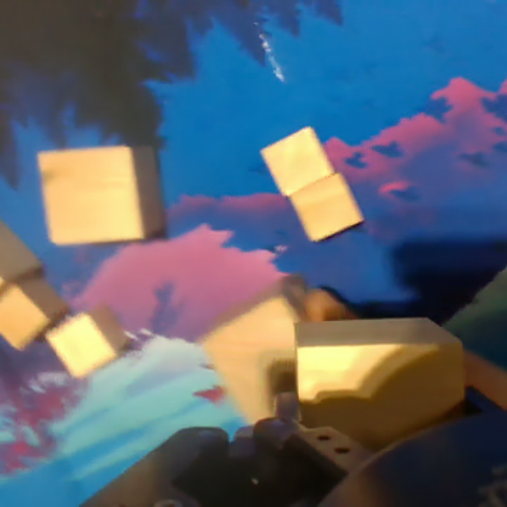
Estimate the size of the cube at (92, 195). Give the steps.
Real size ≈ 6.5 cm
Edge pixels: (45, 200), (160, 189)
Size in the image = √((160 - 45)² + (200 - 189)²) = 116 px
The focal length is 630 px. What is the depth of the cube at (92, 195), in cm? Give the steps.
Depth = focal length × real size / size in the image = 630 × 6.5 / 116 = 35.3 cm
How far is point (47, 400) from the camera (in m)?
0.418
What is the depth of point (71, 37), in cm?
37.7
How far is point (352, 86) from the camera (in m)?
0.368
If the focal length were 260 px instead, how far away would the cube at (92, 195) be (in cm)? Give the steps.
Depth = focal length × real size / size in the image = 260 × 6.5 / 116 = 14.6 cm
